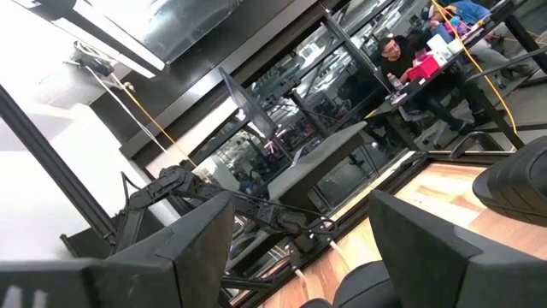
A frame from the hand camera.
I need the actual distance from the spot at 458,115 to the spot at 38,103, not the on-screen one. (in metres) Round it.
4.6 meters
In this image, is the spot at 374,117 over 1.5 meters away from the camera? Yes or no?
Yes
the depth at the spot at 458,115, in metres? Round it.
3.2 meters
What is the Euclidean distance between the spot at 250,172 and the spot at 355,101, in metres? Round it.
1.7 meters
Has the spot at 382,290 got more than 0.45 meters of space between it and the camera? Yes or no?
No
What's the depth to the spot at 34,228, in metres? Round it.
2.7 meters
